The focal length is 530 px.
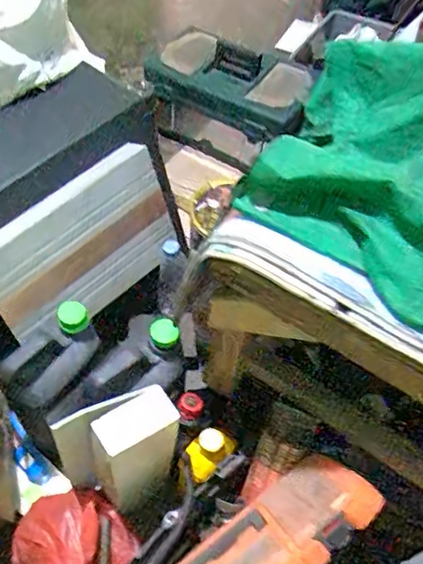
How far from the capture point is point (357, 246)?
21.93 inches

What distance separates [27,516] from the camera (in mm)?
856

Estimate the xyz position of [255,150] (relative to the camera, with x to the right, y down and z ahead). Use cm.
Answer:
(9.4, -31.1, 139.8)

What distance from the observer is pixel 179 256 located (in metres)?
1.05

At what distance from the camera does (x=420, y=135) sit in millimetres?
579

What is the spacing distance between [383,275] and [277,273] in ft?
0.33

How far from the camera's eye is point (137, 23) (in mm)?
1552

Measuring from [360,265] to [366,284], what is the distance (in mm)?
21

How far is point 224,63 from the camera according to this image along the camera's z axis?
145.1 cm

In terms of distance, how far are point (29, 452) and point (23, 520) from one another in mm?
140

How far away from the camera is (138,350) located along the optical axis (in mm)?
835

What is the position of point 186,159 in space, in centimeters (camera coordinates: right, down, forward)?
(-8.5, -32.8, 154.7)

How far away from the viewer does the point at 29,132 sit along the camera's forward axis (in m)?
1.05

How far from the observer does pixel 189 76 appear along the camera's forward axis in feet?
4.83

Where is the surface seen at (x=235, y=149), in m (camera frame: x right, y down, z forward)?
(0.046, -0.327, 1.447)

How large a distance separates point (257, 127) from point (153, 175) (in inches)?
16.02

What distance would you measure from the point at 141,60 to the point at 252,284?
1208 mm

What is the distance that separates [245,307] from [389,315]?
0.16 m
